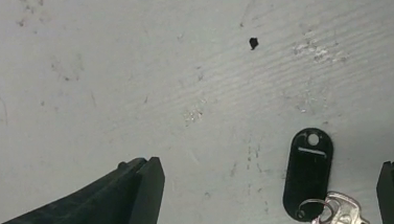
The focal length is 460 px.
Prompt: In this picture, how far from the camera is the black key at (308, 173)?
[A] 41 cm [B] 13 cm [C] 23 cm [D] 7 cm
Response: [C] 23 cm

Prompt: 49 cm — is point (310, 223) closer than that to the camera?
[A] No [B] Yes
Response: [B] Yes

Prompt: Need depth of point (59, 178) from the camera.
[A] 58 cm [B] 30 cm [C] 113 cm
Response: [B] 30 cm

